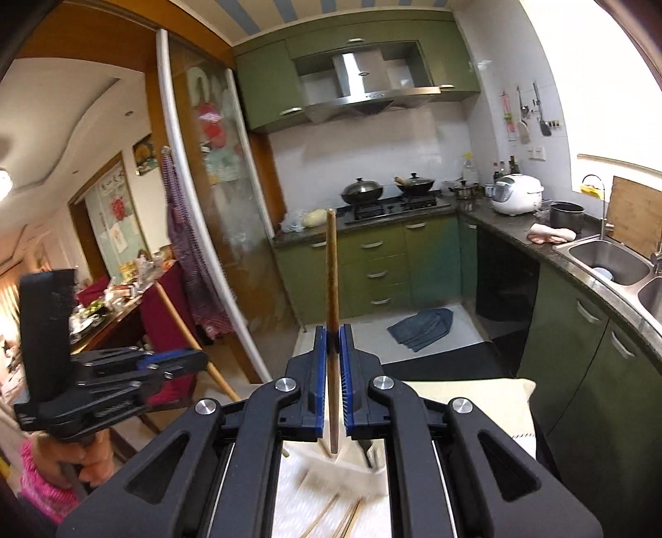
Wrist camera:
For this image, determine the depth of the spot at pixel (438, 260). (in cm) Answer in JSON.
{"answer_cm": 168.7}
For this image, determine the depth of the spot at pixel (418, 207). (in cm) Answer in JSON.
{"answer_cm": 168.4}
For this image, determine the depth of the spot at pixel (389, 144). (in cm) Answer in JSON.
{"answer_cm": 188.7}
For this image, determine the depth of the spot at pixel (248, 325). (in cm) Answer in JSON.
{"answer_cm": 124.3}
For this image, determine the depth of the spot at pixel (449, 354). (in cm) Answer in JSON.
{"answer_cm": 143.1}
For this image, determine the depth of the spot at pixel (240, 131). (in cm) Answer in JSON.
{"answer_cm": 146.4}
